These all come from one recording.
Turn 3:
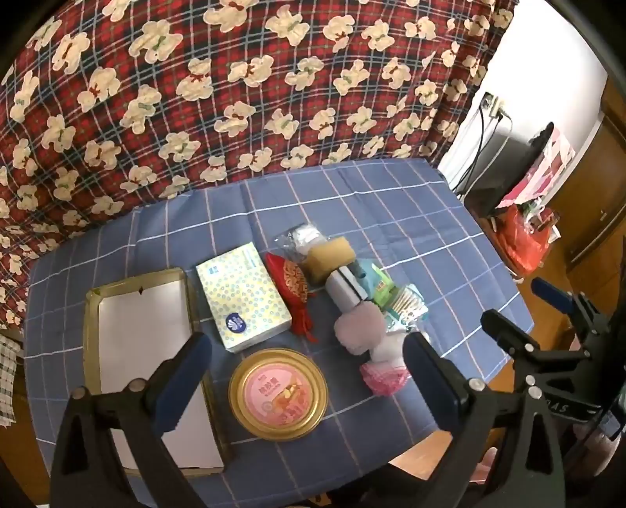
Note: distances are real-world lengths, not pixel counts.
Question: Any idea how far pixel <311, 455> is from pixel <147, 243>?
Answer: 44.8 cm or so.

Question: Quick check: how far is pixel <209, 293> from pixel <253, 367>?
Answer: ~11.2 cm

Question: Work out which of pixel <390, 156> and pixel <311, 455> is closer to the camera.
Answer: I'd say pixel <311, 455>.

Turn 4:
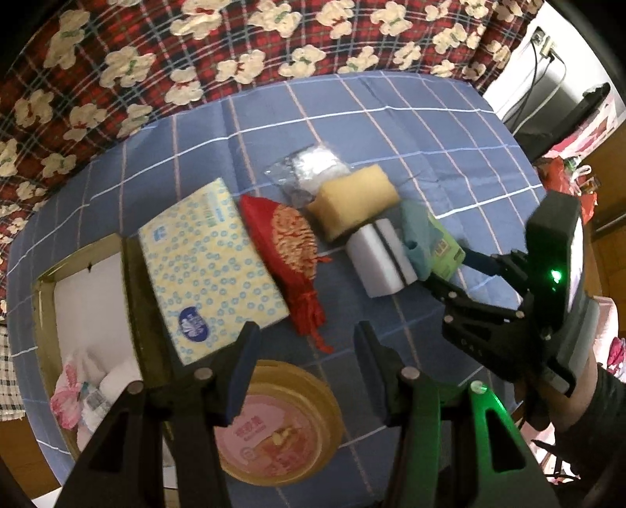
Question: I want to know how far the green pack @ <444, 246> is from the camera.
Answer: Depth: 20.3 cm.

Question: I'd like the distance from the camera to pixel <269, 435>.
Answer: The camera is 14.0 cm from pixel <269, 435>.

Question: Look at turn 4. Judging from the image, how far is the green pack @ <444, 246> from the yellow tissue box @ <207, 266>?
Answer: Roughly 21.0 cm in a straight line.

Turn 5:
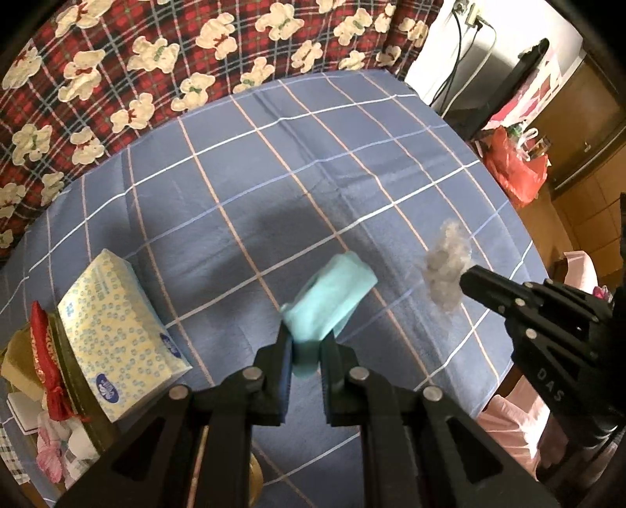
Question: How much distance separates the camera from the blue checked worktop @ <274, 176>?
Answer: Close to 25.8 cm.

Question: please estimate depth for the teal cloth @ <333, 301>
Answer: Roughly 10.9 cm.

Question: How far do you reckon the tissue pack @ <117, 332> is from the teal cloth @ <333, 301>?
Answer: Around 16.7 cm, point to point.

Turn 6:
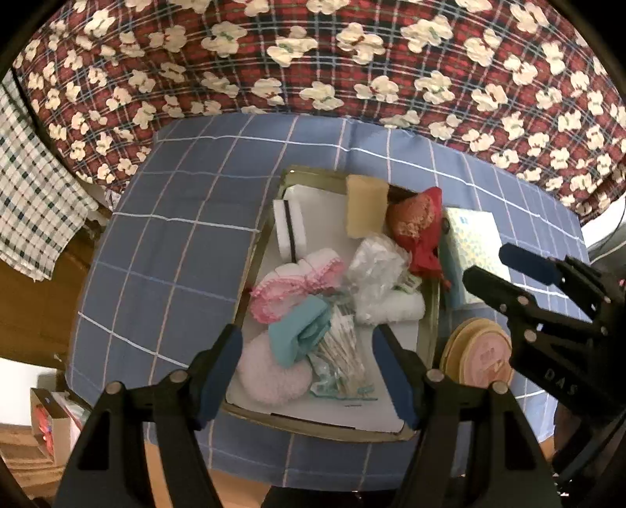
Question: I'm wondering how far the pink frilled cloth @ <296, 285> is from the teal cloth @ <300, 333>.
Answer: That's roughly 4.5 cm.

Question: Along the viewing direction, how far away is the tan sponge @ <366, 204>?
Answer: It's 23.1 cm away.

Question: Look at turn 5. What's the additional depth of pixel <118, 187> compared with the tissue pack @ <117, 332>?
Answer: Pixel <118, 187> sits 9.3 cm further back.

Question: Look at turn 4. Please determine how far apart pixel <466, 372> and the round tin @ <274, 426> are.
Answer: About 20.9 cm apart.

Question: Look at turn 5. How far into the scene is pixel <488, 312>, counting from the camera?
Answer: Somewhere near 24.2 cm.

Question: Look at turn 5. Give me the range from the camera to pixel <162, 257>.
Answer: It's roughly 21.5 cm from the lens.

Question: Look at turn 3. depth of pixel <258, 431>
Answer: 22.3 cm.

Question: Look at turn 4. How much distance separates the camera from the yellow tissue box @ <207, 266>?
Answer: Depth: 16.5 cm.

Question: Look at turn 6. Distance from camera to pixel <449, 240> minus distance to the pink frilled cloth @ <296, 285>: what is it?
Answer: 3.7 cm.

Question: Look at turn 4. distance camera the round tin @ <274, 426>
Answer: Depth: 14.2 cm.

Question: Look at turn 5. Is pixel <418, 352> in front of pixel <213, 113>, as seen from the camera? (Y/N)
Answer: Y

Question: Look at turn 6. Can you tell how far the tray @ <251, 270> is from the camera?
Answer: It's 23.8 cm away.

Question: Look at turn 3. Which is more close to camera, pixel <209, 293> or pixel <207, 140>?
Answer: That would be pixel <209, 293>.

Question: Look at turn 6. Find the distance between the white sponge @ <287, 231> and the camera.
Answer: It's about 22.9 cm away.

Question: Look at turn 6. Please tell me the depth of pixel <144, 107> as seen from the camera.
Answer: Close to 37.2 cm.

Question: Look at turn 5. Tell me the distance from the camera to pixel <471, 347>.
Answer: Depth: 22.5 cm.

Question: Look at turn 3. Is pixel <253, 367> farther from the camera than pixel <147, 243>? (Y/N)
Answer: N

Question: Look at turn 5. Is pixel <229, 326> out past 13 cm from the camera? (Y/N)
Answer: Y

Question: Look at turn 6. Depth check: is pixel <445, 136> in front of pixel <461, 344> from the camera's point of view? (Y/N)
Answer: N

